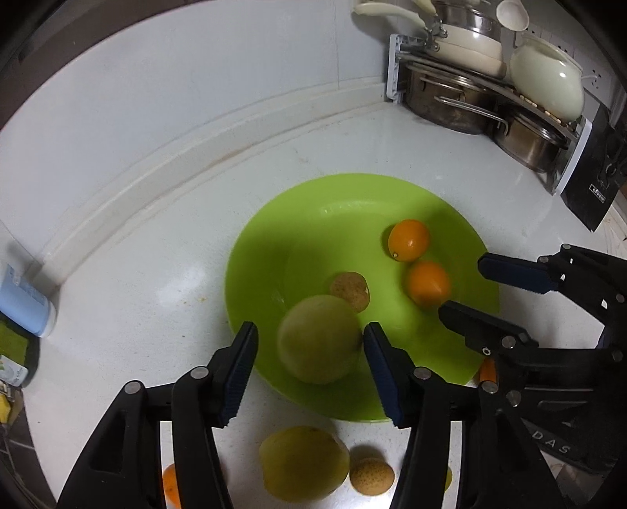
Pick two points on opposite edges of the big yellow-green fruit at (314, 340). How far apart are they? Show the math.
Real size ≈ 4.0 cm
Opposite edges: (277, 350), (360, 329)
Apparent size = √((360 − 277)² + (350 − 329)²) = 86 px
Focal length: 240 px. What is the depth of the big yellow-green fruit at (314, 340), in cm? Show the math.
Distance = focal length × real size ÷ apparent size = 240 × 4.0 ÷ 86 = 11.2 cm
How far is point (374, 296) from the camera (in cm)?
17.6
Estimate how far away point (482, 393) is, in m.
0.057
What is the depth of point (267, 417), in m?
0.136
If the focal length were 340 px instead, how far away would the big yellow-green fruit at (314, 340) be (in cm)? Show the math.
Distance = focal length × real size ÷ apparent size = 340 × 4.0 ÷ 86 = 15.8 cm
